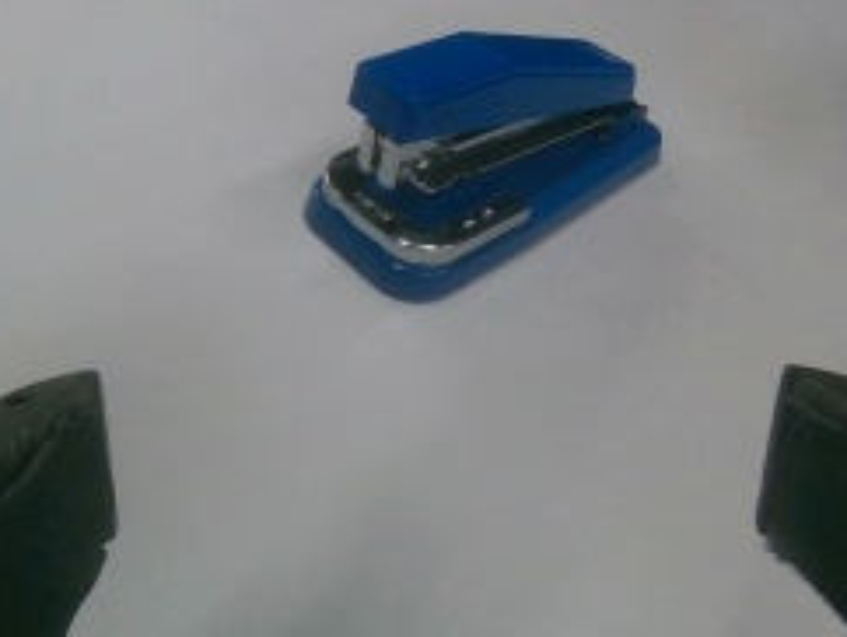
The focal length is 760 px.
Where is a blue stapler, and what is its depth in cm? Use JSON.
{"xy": [505, 134], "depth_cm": 23.6}
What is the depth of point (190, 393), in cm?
19.3
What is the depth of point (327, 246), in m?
0.234
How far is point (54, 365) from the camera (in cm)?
19.4
